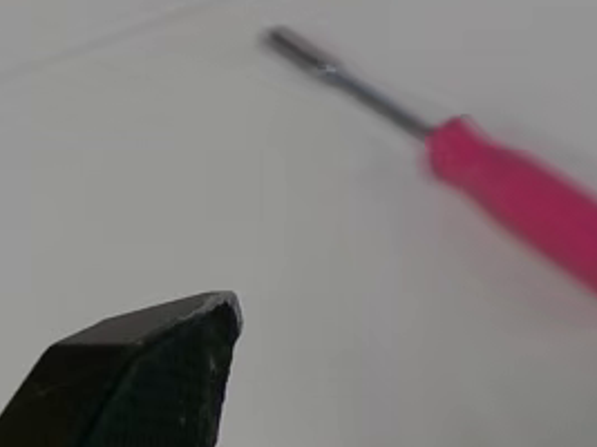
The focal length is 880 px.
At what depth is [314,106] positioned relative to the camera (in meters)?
0.304

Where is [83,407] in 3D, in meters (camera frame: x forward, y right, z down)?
(0.070, -0.016, 0.014)

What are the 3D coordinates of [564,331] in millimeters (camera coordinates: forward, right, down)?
(225, 71, 29)

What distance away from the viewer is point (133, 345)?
78mm

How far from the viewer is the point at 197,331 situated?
90 millimetres

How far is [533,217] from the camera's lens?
238 mm

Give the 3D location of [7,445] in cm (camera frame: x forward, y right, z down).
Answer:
(6.7, -2.1, 1.6)

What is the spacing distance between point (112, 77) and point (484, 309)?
17.4cm

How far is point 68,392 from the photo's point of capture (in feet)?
0.236

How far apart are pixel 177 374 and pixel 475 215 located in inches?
7.27

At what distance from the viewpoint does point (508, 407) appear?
214 millimetres

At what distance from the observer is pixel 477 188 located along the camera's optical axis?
0.253 meters

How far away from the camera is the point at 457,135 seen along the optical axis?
260 mm

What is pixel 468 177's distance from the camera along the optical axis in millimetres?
255
